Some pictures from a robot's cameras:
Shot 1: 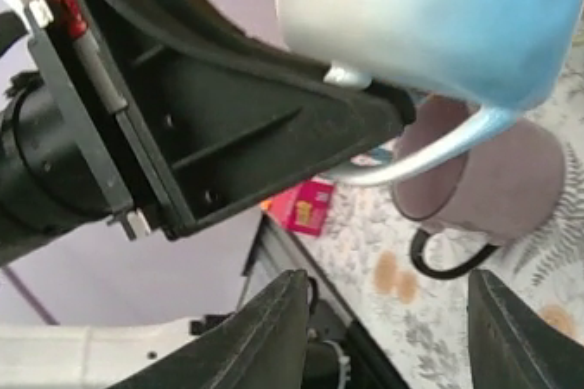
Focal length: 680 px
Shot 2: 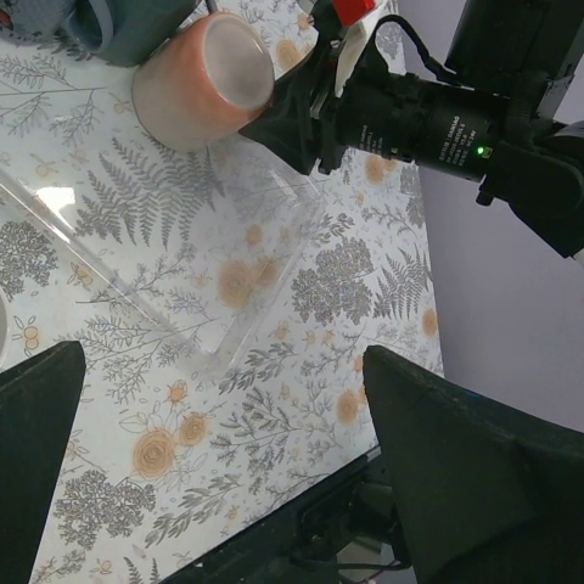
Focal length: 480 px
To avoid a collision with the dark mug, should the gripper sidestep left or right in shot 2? Right
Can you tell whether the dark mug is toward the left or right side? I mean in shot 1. Right
